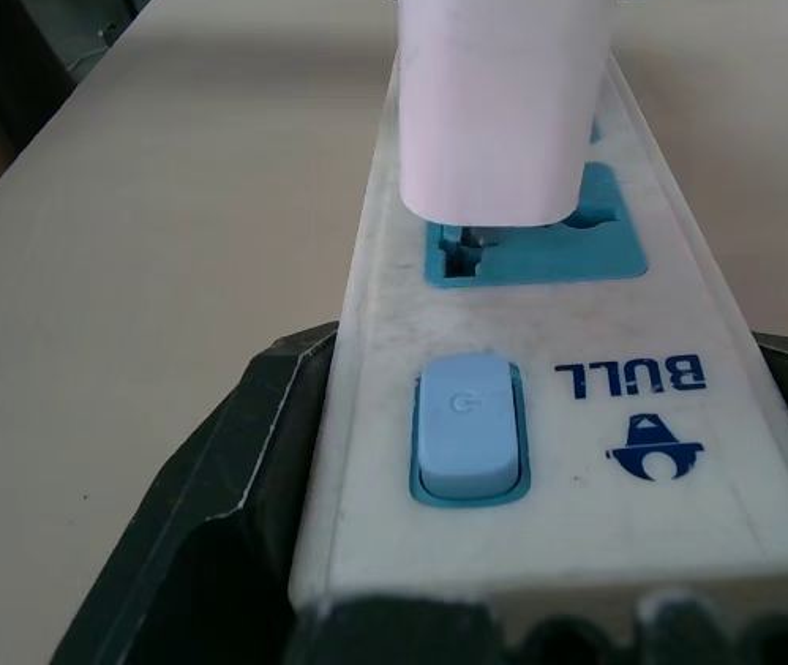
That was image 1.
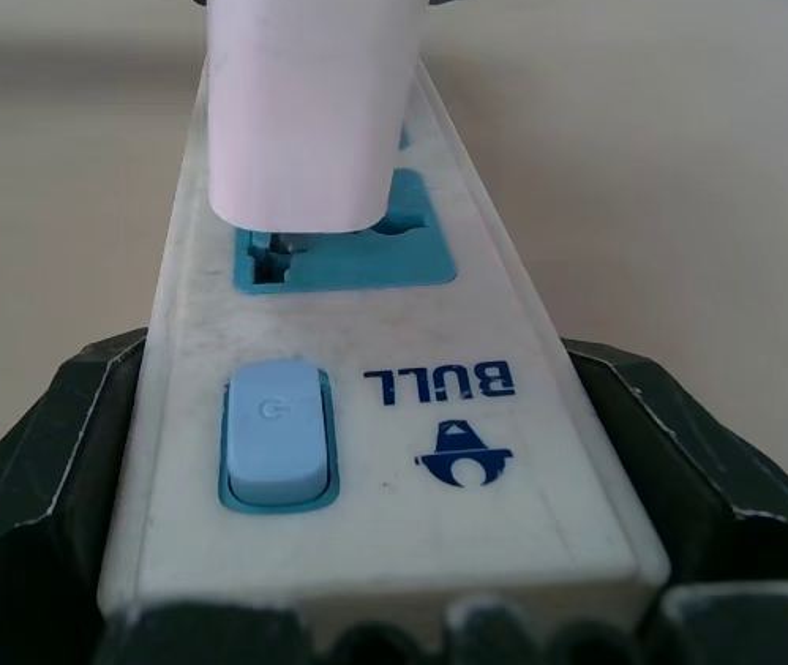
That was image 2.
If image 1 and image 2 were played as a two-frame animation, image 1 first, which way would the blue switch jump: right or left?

left

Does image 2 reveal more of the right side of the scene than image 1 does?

yes

